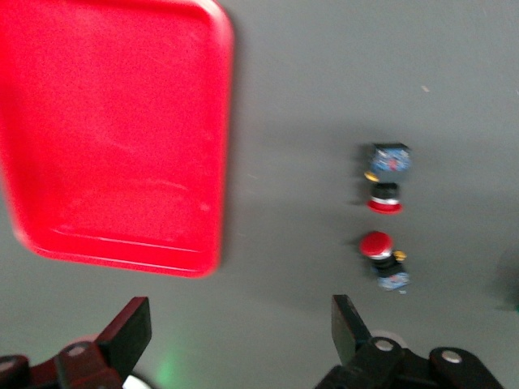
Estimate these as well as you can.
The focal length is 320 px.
<question>For the red-capped button near (375, 242), is its width over 9 cm?
A. No
B. Yes</question>
<answer>A.</answer>
